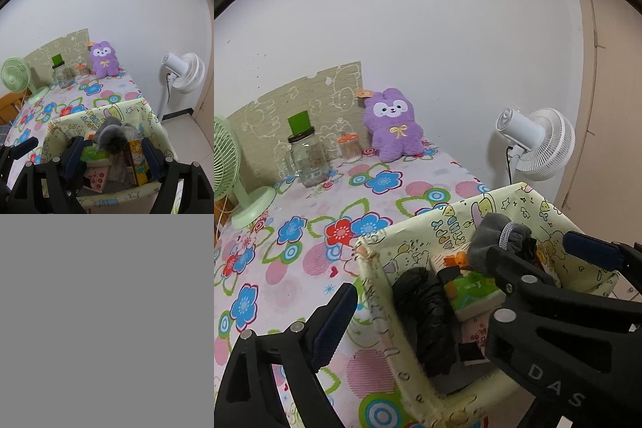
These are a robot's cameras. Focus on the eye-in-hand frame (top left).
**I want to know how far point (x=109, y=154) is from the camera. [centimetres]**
I'd estimate 14.7cm.

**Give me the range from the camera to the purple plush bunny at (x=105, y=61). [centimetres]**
46.4cm.

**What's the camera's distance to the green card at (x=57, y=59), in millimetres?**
422mm.

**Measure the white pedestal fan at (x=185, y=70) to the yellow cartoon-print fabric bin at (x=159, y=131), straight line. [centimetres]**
They're about 54.8cm apart.

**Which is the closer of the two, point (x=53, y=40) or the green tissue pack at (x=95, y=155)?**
The green tissue pack at (x=95, y=155) is closest.

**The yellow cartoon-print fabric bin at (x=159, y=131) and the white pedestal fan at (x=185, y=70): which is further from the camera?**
The white pedestal fan is deeper.

